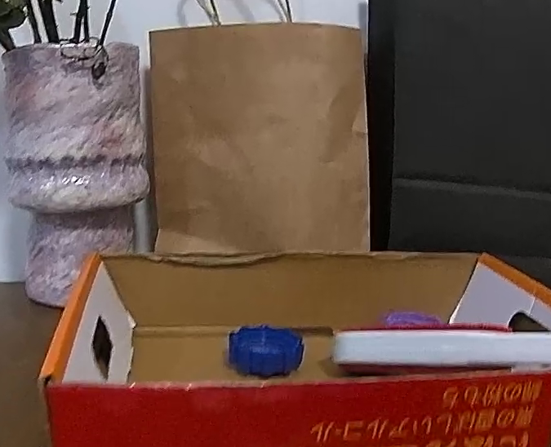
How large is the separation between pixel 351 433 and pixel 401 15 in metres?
0.386

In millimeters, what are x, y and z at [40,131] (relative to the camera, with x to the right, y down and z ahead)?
(-195, -83, 487)

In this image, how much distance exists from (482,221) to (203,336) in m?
0.279

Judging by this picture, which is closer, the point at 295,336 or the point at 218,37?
the point at 295,336

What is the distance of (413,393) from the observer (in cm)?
26.7

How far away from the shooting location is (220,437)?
0.256 m

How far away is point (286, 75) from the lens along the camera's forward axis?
56.2cm

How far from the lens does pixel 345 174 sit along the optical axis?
0.571m

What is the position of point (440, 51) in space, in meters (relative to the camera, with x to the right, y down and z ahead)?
(0.153, -0.157, 0.526)

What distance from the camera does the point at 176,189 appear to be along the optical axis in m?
0.582

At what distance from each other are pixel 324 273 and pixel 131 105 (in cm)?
22.4

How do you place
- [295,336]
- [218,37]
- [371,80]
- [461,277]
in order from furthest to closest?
[371,80], [218,37], [461,277], [295,336]

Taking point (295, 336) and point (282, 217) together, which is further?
point (282, 217)

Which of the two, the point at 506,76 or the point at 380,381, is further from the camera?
the point at 506,76

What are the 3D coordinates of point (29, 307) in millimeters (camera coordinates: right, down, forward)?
(-228, 76, 532)

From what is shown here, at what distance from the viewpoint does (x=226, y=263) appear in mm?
475

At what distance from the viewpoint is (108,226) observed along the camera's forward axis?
1.761 ft

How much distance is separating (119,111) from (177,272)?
154mm

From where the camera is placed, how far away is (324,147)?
22.31 inches

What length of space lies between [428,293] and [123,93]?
0.313 m

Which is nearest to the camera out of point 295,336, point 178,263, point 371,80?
point 295,336

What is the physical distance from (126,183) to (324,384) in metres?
0.324

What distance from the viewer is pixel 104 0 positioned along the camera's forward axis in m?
0.588
